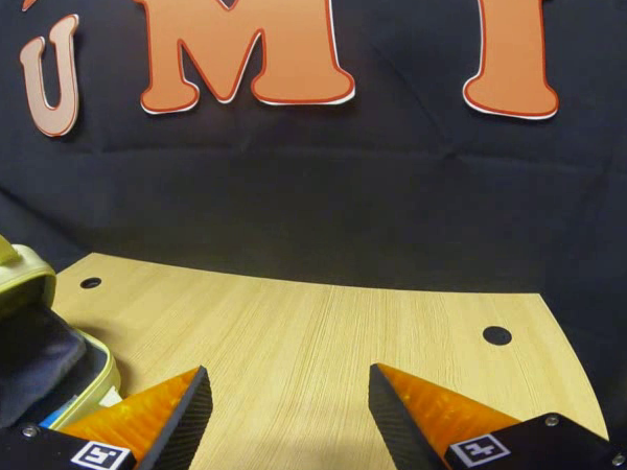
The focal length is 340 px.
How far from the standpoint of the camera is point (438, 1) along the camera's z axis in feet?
1.022

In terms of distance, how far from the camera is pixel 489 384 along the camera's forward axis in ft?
1.250

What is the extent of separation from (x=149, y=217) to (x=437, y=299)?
581mm

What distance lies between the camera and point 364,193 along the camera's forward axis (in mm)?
498

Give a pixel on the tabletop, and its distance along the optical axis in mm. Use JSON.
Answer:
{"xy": [320, 343], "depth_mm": 493}

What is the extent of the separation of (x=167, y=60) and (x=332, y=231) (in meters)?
0.417

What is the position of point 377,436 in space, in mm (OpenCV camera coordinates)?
(83, 271, 329)

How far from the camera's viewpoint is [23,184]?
634 millimetres

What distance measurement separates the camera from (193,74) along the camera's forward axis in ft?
1.412

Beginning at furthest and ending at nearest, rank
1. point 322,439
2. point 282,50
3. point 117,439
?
point 282,50, point 322,439, point 117,439

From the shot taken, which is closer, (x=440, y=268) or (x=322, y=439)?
(x=322, y=439)

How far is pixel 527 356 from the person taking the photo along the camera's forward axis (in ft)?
1.363

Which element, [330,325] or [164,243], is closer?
[330,325]

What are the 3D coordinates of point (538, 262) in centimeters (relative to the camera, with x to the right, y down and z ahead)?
(40.0, 5.8, 49.7)

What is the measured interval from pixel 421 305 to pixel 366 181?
0.269 m

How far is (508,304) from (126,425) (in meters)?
0.625

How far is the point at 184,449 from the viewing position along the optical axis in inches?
3.66

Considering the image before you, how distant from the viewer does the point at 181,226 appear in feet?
2.011
